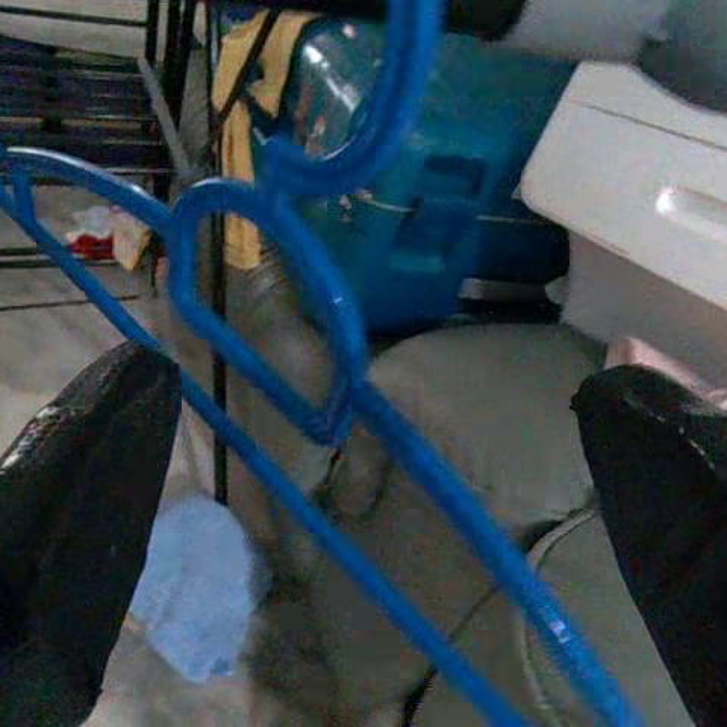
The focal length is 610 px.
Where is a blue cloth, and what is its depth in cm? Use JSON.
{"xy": [203, 579], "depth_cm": 83.4}
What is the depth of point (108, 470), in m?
0.073
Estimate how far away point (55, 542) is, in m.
0.062
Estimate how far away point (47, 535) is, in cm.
6.1
